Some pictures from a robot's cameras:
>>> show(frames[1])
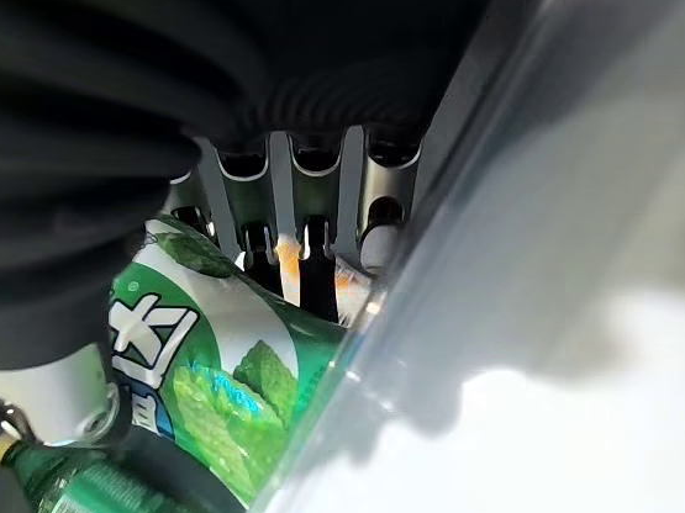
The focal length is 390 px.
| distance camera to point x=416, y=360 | 12.7 centimeters |
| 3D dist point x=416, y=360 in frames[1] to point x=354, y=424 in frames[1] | 3.0 centimeters |
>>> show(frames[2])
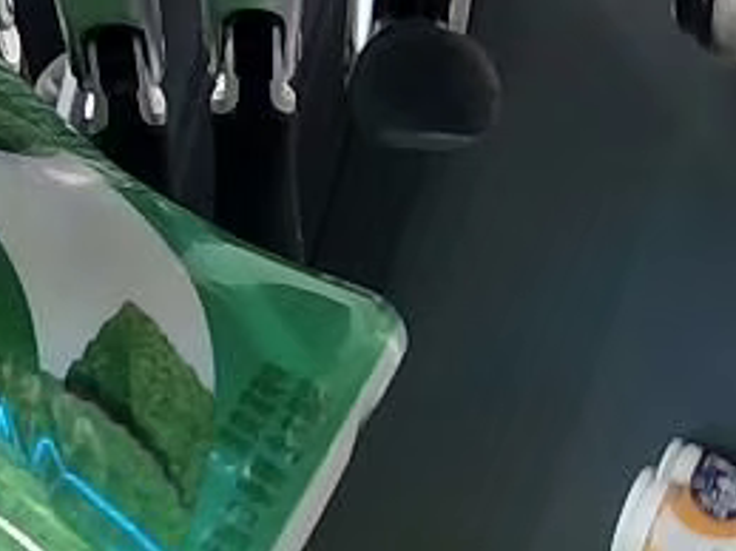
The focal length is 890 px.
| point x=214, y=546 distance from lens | 8.2 centimeters |
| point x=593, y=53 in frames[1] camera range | 13.6 centimeters |
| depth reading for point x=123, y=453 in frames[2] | 8.2 centimeters |
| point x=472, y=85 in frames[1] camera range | 14.6 centimeters |
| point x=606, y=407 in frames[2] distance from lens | 56.0 centimeters |
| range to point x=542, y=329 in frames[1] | 12.0 centimeters |
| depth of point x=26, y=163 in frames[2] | 9.1 centimeters |
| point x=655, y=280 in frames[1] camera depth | 11.3 centimeters |
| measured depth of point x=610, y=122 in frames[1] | 13.0 centimeters |
